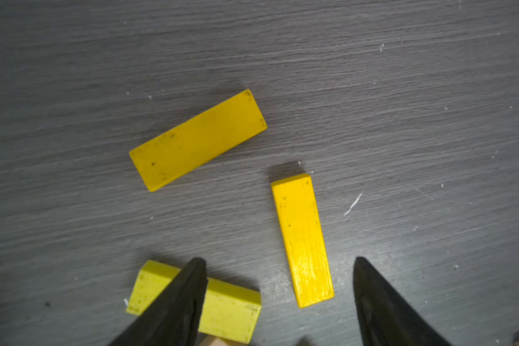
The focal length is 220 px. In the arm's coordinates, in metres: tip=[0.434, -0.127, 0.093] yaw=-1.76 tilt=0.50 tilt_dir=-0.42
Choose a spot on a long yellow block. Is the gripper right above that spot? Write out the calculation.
Long yellow block: pixel (232, 304)
Spot straight below the gripper: (261, 220)
Offset right in the picture ≈ -0.022 m
Offset up in the picture ≈ -0.052 m
Picture right, in the arm's axes = (cos(yaw), sin(yaw)) = (cos(-1.76), sin(-1.76)) = (-0.188, -0.982)
Picture up, in the arm's axes = (-sin(yaw), cos(yaw)) = (0.982, -0.188)
Move = offset right × picture right + offset up × picture up = -0.022 × (-0.188, -0.982) + (-0.052) × (0.982, -0.188) = (-0.047, 0.031) m
New position = tip + move = (0.434, -0.127) + (-0.047, 0.031) = (0.387, -0.096) m
Distance to move = √((-0.047)² + 0.031²) = 0.056 m
Lined up (within 0.02 m)? 0.056 ≥ 0.02, so no
